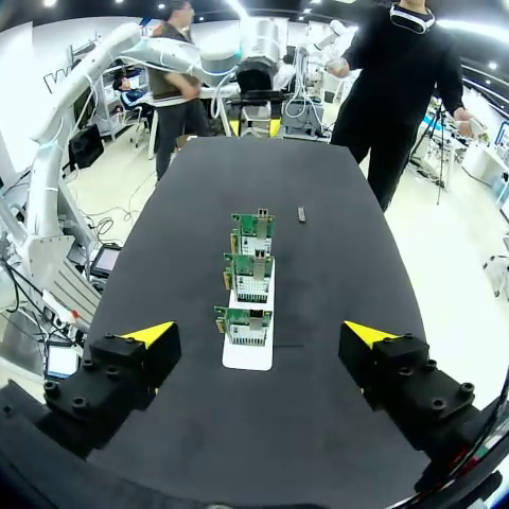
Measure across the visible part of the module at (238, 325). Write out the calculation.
Physical size ≈ 6.6 cm
Edge pixels: (216, 324), (267, 328)
Size in pixels = √((267 − 216)² + (328 − 324)²) = 51 px
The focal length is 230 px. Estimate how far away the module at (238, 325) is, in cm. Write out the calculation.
Depth = focal length × physical size ÷ size in pixels = 230 × 6.6 ÷ 51 = 29.8 cm
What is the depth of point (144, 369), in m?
0.065
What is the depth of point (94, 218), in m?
1.591
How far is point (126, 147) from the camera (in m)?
2.444
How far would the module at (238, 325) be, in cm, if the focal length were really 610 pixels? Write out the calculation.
Depth = focal length × physical size ÷ size in pixels = 610 × 6.6 ÷ 51 = 78.9 cm
